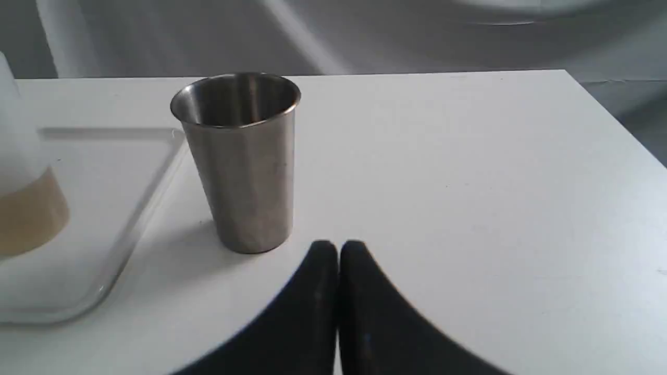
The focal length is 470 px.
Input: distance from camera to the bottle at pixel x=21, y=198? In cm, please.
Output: Approx. 34.9 cm.
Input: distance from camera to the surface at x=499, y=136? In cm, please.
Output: Approx. 53.3 cm.
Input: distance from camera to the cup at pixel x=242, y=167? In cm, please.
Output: Approx. 30.9 cm.
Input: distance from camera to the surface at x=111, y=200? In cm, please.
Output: Approx. 41.9 cm.
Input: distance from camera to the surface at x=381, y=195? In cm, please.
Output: Approx. 43.6 cm.
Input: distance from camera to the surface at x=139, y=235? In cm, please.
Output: Approx. 38.3 cm.
